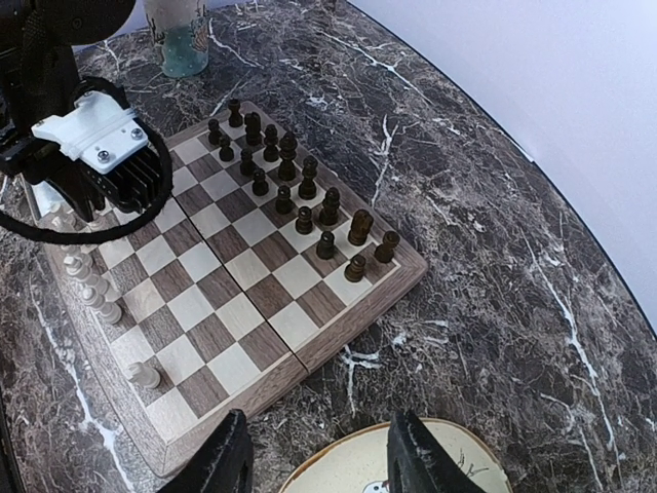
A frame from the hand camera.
(1) Can you tell how far the spot at <33, 182> is from the camera? Measure in centimetres. Tell me briefly.
Solution: 17.3cm.
(2) how far between the spot at <73, 31> and the spot at <399, 71>
Measure in centimetres. Tell me briefly.
Solution: That's roughly 50.4cm.
(3) Depth estimate for the spot at <73, 31>, please. Measure in centimetres. Tell me briefly.
Solution: I'd say 10.7cm.
(4) How far apart are the spot at <204, 318> and the spot at <33, 182> in real space, point to point? Measure in centimetres. Tell me briefly.
Solution: Somewhere around 16.4cm.
